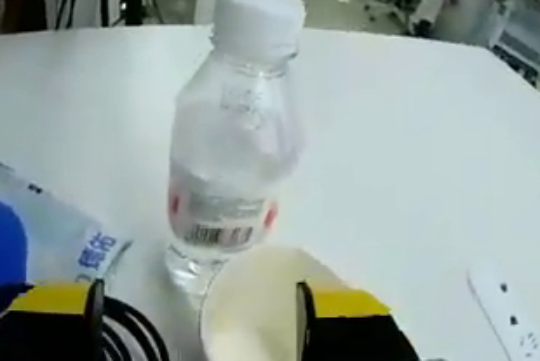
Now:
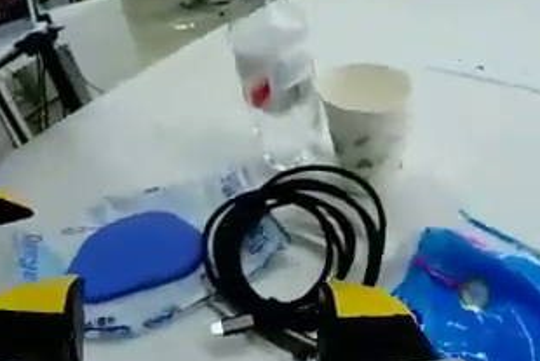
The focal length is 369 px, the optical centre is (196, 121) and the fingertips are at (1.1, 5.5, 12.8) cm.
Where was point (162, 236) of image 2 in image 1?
out of view
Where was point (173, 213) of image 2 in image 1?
[24, 230]
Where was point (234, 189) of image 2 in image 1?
[91, 260]
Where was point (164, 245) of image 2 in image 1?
out of view
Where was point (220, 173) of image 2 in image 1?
[103, 228]
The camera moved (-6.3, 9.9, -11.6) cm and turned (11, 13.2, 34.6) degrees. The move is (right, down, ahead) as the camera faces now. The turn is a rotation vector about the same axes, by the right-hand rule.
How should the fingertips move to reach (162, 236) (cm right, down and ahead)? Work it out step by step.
In image 1: out of view, so can't triangulate
Depth by eye ≈ 26.4 cm
Right of the camera ≈ -2.5 cm
Down from the camera ≈ 8.6 cm
Offset = (right, down, depth) - fingertips = (-2.5, 8.6, 26.4) - (1.1, 5.5, 12.8) = (-3.6, 3.1, 13.6) cm
Between the fingers? no
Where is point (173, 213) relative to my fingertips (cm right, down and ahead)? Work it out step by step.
In image 1: (24, 230)
Lens distortion: too large to triangulate
Depth by eye ≈ 28.3 cm
Right of the camera ≈ -1.9 cm
Down from the camera ≈ 7.3 cm
Offset = (right, down, depth) - fingertips = (-1.9, 7.3, 28.3) - (1.1, 5.5, 12.8) = (-3.0, 1.8, 15.5) cm
Between the fingers? no
